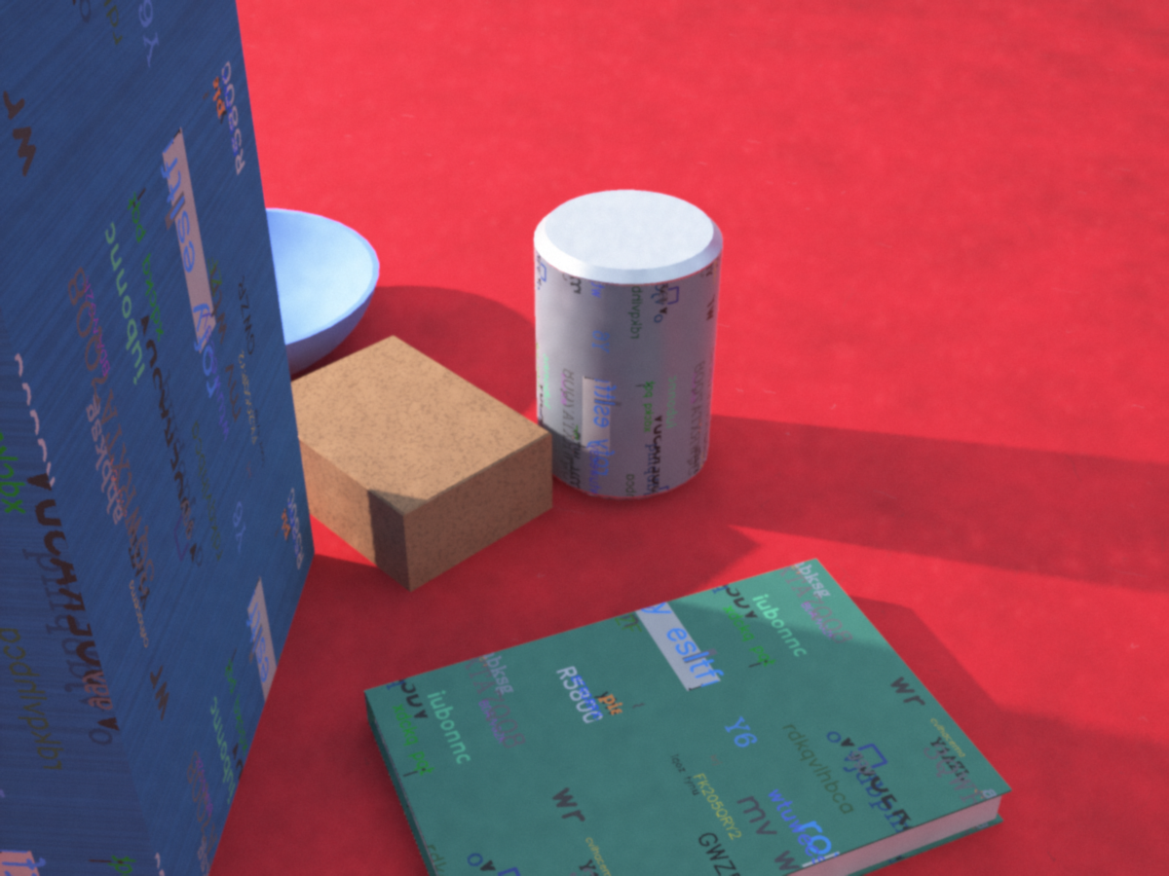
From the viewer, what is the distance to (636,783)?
0.441 meters

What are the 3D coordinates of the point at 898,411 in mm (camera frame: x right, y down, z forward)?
(144, -12, 636)

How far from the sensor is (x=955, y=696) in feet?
1.620

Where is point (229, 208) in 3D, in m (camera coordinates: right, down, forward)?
(-0.108, -0.070, 0.425)

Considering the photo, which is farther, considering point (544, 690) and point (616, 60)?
point (616, 60)

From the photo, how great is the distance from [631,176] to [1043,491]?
0.345m

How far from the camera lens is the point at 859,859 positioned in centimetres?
43.0

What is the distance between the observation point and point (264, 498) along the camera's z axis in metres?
0.477

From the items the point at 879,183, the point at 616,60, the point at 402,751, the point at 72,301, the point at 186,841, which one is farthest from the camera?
the point at 616,60

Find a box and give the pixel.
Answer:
(416, 460)

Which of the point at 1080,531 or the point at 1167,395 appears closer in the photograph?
the point at 1080,531

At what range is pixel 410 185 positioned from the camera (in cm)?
82.2

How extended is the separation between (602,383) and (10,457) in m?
0.278

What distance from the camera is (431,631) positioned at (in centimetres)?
51.9

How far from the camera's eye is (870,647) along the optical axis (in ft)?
1.610

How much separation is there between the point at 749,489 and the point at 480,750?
0.190 meters

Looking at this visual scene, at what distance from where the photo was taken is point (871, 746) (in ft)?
1.490

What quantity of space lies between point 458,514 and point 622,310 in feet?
0.329
